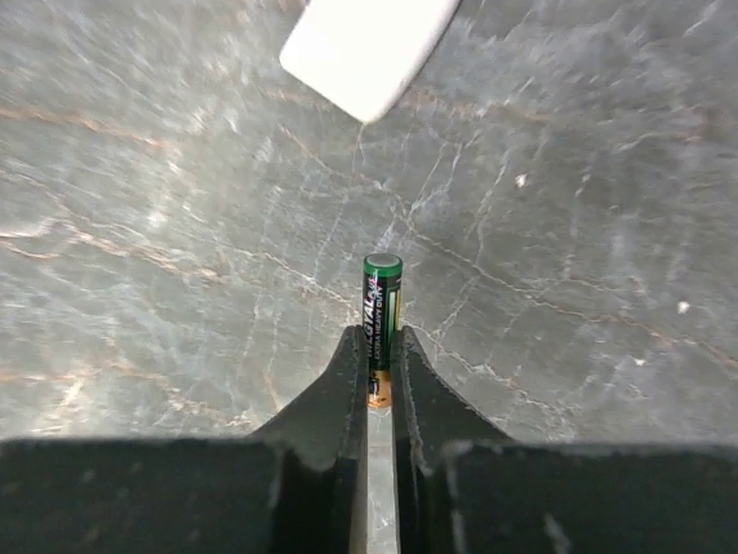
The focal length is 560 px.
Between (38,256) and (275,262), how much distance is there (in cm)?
8.3

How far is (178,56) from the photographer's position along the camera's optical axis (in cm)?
17.1

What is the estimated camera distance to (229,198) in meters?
0.184

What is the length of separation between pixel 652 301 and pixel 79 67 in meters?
0.199

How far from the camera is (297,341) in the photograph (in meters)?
0.199

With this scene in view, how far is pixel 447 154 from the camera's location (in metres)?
0.174

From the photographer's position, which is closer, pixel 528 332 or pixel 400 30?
pixel 400 30

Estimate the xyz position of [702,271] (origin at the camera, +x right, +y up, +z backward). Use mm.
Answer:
(111, 2, -181)

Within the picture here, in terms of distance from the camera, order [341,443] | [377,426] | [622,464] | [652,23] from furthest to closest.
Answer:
[652,23] → [377,426] → [341,443] → [622,464]

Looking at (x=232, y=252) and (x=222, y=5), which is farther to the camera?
(x=232, y=252)

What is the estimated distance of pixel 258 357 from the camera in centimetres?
20.2

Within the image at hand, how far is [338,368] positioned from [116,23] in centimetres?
13.0

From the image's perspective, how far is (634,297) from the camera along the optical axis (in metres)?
0.185

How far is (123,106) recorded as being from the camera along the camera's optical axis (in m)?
0.176

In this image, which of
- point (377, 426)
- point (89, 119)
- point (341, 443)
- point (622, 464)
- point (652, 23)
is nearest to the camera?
point (622, 464)

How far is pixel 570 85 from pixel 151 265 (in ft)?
0.486

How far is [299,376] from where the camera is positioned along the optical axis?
203 millimetres

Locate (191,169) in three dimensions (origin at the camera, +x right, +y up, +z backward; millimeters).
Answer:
(-57, 35, -181)

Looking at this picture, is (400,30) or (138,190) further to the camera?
(138,190)

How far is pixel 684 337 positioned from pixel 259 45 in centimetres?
17.0

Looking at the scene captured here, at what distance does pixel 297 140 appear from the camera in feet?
0.578

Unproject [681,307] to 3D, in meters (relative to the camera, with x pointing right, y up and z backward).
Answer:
(0.107, -0.011, -0.186)

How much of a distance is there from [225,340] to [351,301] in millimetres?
48
